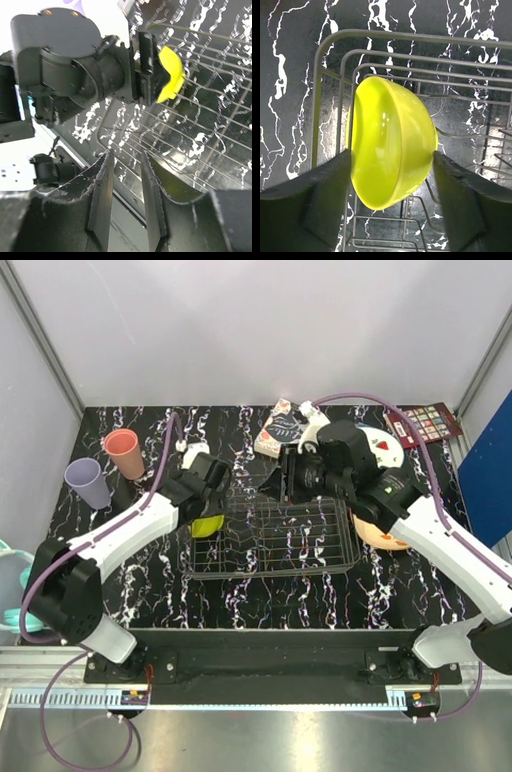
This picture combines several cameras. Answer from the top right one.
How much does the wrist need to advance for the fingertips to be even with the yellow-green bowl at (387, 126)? 5.8cm
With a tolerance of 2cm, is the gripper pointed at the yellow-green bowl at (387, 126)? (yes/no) no
